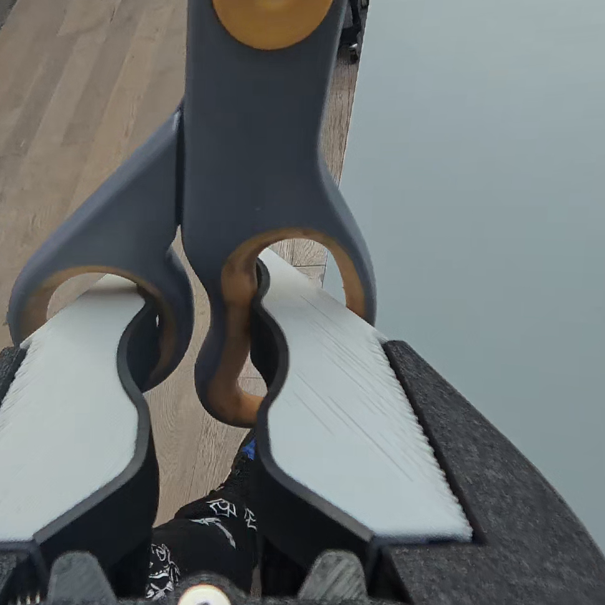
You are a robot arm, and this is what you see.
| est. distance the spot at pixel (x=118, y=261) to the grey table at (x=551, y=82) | 40.6 cm |
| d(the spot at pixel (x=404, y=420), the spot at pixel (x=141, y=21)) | 245.0 cm |
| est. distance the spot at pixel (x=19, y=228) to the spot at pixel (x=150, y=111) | 63.9 cm |
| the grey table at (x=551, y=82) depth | 40.6 cm |
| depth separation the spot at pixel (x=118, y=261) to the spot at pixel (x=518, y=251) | 25.1 cm |
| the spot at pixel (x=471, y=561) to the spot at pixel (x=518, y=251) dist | 31.0 cm |
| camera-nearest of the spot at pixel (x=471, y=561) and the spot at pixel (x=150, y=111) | the spot at pixel (x=471, y=561) |
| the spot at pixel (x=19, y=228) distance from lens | 163.8 cm |
